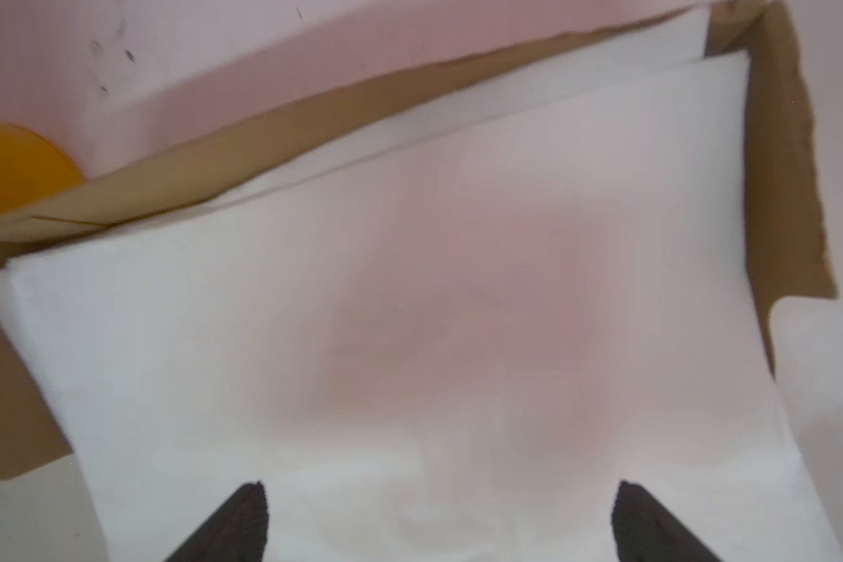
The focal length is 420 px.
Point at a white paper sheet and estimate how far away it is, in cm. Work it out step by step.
Pixel: (453, 334)
Opposite edges: (94, 504), (763, 357)
Span in the image = sqrt((763 - 94)^2 + (504 - 357)^2) = 685 px
Real span ≈ 20.5 cm
Distance = focal length * real span / span in the image = 420 * 20.5 / 685 = 12.6 cm
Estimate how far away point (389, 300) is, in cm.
11.9
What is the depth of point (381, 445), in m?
0.121
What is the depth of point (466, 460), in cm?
11.9
